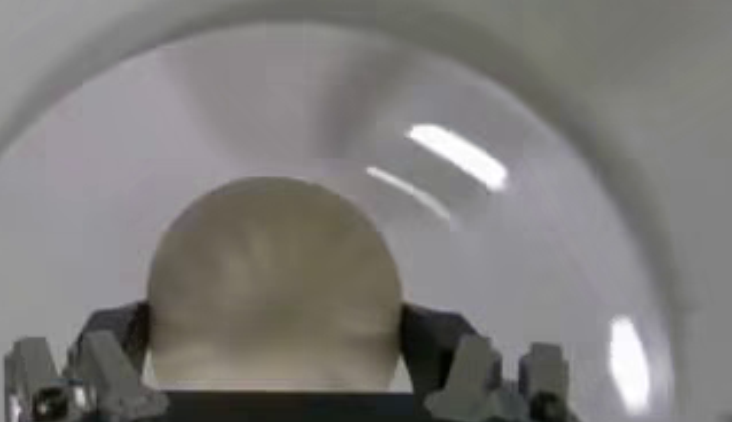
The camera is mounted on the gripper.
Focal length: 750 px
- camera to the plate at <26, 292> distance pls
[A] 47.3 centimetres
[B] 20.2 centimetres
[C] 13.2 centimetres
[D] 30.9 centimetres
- D
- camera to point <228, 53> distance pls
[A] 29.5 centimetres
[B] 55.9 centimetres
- A
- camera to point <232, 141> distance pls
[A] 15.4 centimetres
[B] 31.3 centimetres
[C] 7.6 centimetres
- B
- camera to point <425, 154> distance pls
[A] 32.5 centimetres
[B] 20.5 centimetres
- A
